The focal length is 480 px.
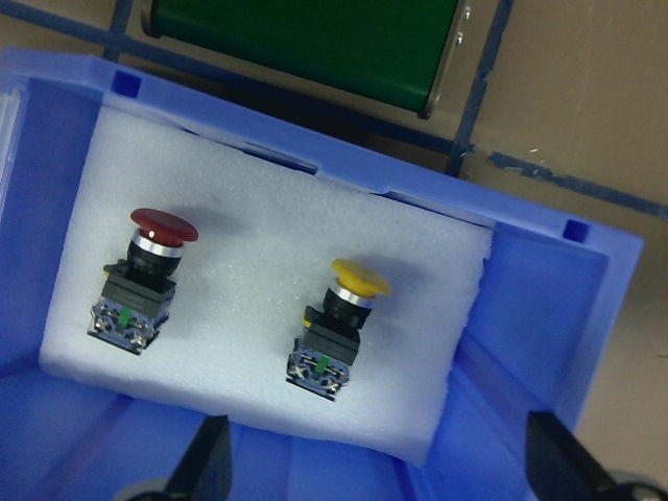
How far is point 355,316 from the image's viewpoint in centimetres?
28.4

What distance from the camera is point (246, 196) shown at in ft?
0.978

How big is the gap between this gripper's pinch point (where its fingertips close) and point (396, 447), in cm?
17.5

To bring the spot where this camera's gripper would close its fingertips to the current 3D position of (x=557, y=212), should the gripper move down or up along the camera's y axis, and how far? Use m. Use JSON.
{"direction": "up", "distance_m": 0.074}

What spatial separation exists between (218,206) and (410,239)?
121 mm

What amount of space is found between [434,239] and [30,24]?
0.294 meters

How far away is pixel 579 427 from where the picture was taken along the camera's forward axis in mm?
363

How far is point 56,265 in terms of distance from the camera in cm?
30.1

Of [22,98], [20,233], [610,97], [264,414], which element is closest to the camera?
[22,98]

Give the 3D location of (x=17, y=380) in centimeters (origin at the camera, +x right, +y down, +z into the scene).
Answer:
(-19.5, 7.8, 29.5)

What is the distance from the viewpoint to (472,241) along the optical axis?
0.310 meters

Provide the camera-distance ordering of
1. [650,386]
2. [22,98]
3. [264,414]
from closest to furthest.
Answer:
[22,98], [264,414], [650,386]

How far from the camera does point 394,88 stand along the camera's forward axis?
0.258m

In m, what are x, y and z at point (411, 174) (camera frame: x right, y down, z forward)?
(0.030, -0.032, 0.197)

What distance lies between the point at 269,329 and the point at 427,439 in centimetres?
12.7

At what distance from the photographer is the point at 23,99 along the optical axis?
9.93 inches

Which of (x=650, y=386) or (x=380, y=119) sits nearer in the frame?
(x=380, y=119)

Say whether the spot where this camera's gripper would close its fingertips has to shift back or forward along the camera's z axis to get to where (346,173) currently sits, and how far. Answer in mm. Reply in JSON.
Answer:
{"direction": "forward", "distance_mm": 35}

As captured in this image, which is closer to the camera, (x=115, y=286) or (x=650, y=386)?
(x=115, y=286)

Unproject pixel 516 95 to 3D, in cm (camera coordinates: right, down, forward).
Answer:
(12.3, -10.7, 33.1)

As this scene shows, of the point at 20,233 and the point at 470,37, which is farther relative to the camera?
the point at 470,37

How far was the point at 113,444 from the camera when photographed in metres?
0.272

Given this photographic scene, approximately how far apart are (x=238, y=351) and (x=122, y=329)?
7.0 cm

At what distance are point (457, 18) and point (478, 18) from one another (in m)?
0.084

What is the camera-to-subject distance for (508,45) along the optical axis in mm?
326

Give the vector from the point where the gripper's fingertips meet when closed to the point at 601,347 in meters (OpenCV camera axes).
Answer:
(0.101, -0.017, 0.046)

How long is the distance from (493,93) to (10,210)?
0.998 feet
